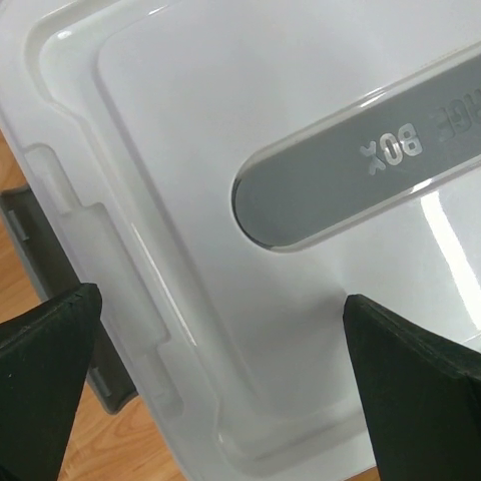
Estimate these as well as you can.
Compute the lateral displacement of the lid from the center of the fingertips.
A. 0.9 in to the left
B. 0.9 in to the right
B. 0.9 in to the right
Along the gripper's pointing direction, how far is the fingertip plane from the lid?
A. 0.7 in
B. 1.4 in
B. 1.4 in
